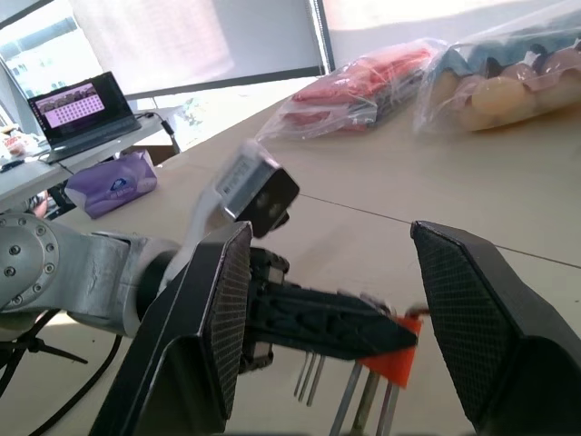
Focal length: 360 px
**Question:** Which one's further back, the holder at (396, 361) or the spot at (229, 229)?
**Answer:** The holder at (396, 361) is the more distant one.

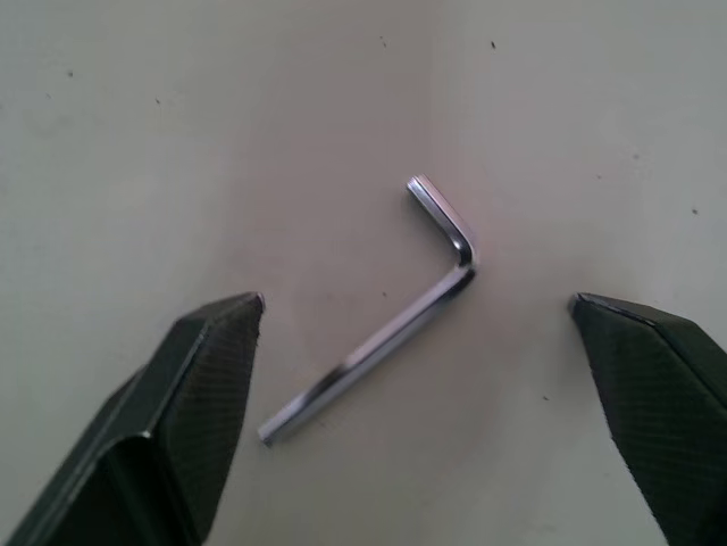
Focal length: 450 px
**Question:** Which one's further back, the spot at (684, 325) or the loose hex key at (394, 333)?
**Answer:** The loose hex key at (394, 333) is the more distant one.

